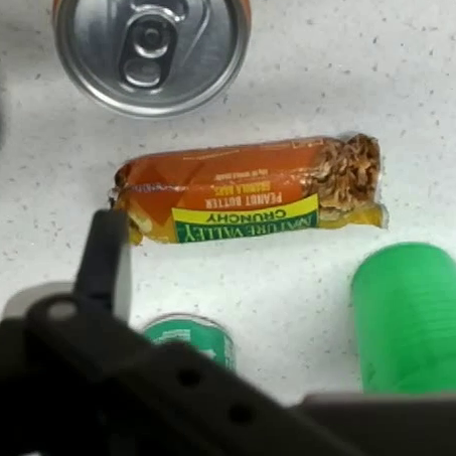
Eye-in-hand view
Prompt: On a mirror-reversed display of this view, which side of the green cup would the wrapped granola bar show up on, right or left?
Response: right

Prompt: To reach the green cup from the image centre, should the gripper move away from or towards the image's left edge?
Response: away from

